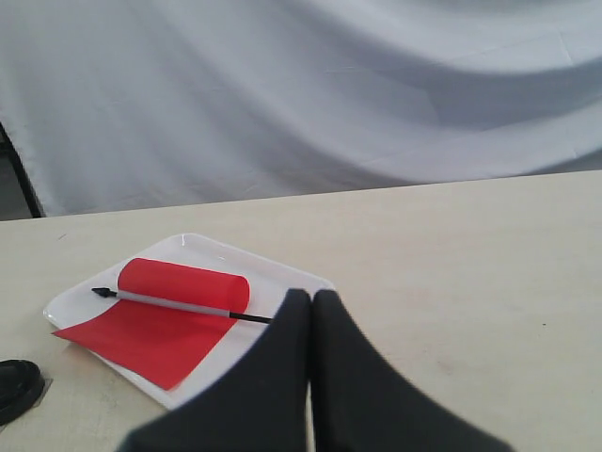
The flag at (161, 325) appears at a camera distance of 45.8 cm.
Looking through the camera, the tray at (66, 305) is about 50.9 cm away.
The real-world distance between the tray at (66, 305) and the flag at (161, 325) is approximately 12.9 cm.
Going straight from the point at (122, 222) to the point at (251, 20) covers 60.6 cm.
